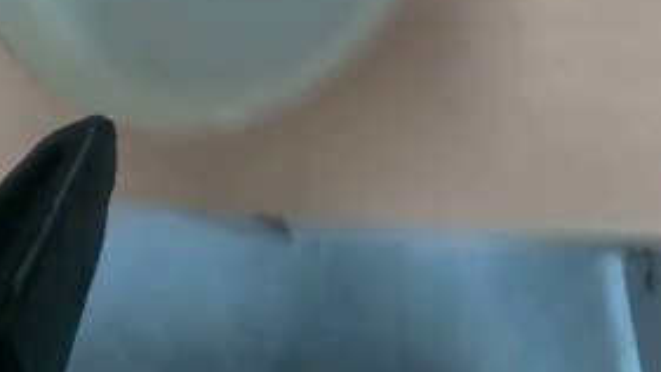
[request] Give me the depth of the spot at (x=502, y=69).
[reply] Its depth is about 25.3 cm.
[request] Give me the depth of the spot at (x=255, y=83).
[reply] Its depth is about 24.8 cm.
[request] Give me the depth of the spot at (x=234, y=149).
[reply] Its depth is about 26.5 cm.
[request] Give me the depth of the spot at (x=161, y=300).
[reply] Its depth is about 106.8 cm.
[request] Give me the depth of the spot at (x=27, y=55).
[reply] Its depth is about 25.7 cm.
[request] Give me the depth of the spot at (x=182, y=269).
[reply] Its depth is about 107.1 cm.
